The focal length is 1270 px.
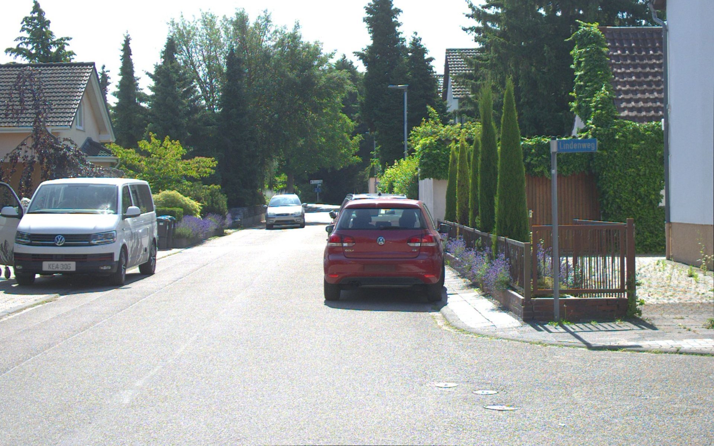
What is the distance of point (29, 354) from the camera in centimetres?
1321

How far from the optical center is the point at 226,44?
6737 centimetres

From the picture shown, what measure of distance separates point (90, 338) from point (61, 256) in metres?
7.75

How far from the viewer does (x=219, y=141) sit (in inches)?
2490

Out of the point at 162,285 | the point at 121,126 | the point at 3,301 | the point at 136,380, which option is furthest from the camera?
the point at 121,126

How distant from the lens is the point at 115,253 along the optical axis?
22.1 meters

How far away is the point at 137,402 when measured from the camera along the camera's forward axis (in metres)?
9.63

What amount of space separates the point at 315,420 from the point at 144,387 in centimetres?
223

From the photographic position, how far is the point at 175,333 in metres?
14.6

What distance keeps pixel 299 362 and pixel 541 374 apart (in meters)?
2.32

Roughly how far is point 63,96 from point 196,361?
118 ft

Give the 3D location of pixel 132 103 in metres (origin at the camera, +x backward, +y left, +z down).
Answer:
(-61.05, 10.65, -5.46)

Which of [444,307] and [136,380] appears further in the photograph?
[444,307]

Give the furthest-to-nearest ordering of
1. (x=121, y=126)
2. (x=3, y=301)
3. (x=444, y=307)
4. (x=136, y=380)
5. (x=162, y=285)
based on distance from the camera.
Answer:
(x=121, y=126) → (x=162, y=285) → (x=3, y=301) → (x=444, y=307) → (x=136, y=380)

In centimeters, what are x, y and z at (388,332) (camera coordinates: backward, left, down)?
(-1467, -39, 130)

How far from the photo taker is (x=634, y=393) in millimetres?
10053

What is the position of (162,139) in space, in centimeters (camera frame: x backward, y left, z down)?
(-5920, 893, -364)

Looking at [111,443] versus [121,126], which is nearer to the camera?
[111,443]

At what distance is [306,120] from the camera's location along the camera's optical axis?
6969 cm

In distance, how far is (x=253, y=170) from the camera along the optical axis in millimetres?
64382

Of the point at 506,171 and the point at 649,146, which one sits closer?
the point at 506,171

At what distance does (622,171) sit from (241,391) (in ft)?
66.9

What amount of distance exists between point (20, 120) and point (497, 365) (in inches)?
1418
